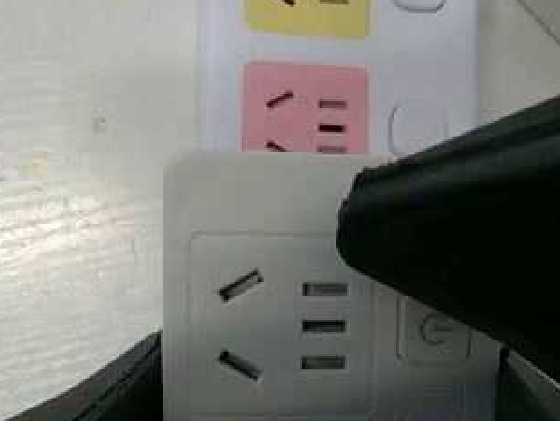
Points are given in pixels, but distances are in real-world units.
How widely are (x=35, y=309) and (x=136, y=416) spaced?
10.6 cm

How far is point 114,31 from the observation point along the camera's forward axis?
220 mm

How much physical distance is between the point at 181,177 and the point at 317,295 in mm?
30

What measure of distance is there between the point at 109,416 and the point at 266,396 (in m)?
0.03

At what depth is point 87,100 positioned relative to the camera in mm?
218

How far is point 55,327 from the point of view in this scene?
0.21m

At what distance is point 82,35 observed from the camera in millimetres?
219

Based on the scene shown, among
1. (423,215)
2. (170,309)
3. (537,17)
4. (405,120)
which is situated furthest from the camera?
(537,17)

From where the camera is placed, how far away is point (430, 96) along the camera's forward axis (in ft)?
0.69

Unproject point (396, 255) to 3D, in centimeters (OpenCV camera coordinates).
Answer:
(1.8, 0.7, 10.6)

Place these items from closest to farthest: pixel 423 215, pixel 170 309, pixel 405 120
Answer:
pixel 423 215 → pixel 170 309 → pixel 405 120

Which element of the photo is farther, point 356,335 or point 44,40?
point 44,40

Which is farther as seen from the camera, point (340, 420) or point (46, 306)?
point (46, 306)

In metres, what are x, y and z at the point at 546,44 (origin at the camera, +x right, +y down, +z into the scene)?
(0.089, -0.056, 0.234)

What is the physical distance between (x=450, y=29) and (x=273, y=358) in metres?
0.13

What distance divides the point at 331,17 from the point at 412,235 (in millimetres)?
121

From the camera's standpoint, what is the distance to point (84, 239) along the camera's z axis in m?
0.21

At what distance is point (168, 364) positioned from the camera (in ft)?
0.40

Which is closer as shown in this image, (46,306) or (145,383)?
(145,383)

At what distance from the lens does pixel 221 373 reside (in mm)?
121

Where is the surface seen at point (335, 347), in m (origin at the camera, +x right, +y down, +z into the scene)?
(0.010, 0.024, 0.122)

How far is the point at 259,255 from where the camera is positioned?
12.2 cm

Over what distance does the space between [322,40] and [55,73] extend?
0.08 m
